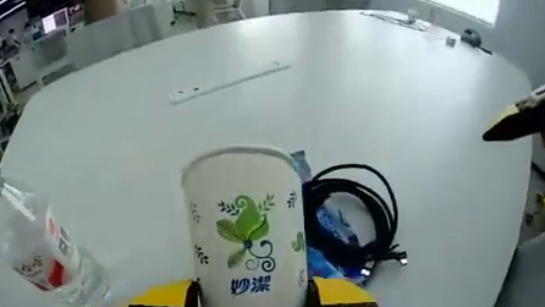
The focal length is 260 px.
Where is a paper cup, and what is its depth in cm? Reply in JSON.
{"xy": [243, 192], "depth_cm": 10.6}
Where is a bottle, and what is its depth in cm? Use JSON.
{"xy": [59, 275], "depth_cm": 14.3}
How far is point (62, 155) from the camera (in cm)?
38.3
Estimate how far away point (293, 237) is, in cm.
10.8
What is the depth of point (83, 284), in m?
0.167
